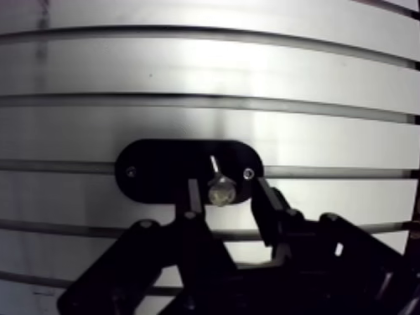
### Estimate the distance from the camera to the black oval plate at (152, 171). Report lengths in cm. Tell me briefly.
Somewhere near 21.8 centimetres.

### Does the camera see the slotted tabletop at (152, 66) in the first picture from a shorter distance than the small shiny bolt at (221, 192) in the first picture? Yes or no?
no

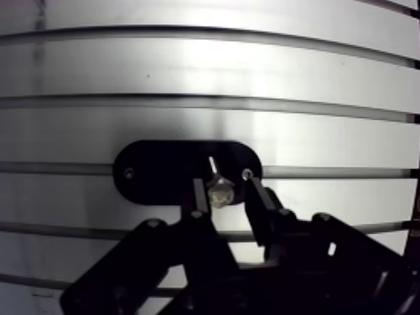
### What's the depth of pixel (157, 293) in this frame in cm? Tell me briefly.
24.4 centimetres.

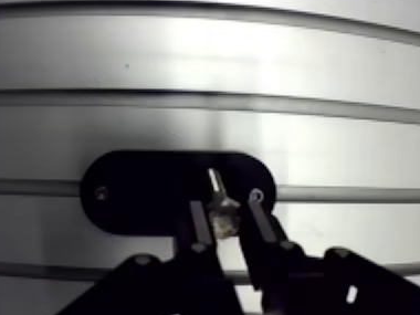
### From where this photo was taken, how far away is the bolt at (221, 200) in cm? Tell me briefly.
Around 18.5 centimetres.

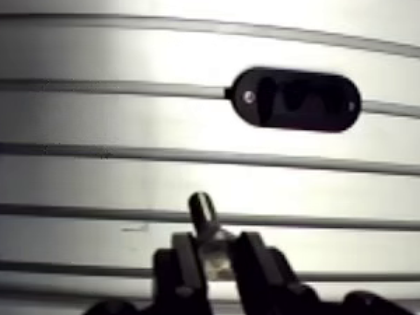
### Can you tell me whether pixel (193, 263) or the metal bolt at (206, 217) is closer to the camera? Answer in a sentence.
I'd say pixel (193, 263).

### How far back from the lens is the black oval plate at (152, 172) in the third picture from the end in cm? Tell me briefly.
21.7 centimetres from the camera.

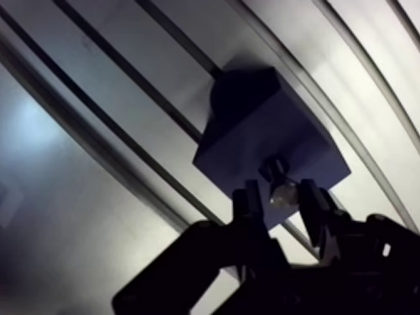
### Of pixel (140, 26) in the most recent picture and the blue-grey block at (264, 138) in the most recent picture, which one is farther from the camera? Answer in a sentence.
Pixel (140, 26) in the most recent picture is deeper.

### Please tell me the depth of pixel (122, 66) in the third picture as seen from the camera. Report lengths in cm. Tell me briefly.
About 21.9 centimetres.

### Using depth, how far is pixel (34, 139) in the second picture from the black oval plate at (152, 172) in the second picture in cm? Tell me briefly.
roughly 9.2 centimetres

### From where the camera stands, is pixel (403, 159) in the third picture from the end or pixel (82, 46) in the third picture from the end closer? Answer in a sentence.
Pixel (82, 46) in the third picture from the end is closest.

